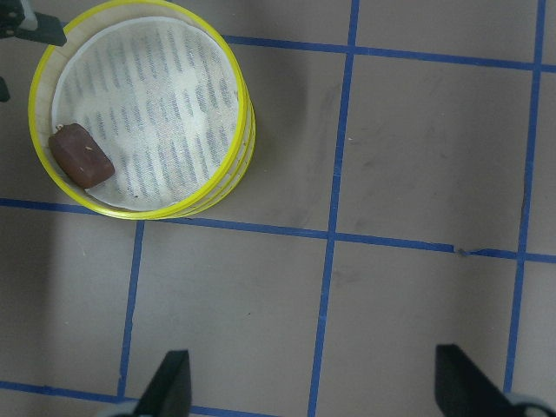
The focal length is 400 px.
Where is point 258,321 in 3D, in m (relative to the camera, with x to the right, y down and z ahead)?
(-0.031, 0.146, 0.509)

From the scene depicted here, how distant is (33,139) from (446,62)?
0.488 m

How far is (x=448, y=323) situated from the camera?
501mm

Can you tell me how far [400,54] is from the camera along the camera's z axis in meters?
0.508

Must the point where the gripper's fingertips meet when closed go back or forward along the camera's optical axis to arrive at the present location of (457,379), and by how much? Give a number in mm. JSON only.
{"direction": "back", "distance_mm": 33}

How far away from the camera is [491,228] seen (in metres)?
0.500

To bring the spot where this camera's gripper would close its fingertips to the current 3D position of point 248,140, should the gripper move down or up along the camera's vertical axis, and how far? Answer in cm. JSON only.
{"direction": "up", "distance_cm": 13.3}

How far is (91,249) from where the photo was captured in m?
0.517

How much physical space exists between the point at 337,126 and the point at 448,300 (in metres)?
0.259

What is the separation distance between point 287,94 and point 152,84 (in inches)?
6.49

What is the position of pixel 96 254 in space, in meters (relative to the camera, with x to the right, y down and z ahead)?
(-0.240, 0.062, 0.517)

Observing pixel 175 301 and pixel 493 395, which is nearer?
pixel 493 395

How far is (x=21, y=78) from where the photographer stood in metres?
0.526

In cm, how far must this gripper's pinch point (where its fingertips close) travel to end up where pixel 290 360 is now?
37.2

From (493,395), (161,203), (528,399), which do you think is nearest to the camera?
(493,395)

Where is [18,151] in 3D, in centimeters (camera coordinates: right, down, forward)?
(-34.7, -7.1, 52.3)

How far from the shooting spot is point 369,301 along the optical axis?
0.505 meters

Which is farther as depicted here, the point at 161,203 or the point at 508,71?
the point at 508,71

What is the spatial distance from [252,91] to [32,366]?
455 millimetres

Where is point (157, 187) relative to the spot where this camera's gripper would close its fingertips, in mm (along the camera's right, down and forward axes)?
(-150, -81, 286)

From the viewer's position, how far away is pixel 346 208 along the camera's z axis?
20.00 inches

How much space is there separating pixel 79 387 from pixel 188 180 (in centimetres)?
31.6

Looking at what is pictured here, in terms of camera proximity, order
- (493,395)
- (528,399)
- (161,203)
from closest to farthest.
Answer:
(493,395), (161,203), (528,399)

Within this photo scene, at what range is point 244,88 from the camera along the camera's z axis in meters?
0.403

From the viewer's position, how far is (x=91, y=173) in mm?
420

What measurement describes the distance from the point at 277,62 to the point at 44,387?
51.6 cm

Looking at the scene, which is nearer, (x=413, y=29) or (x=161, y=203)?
(x=161, y=203)
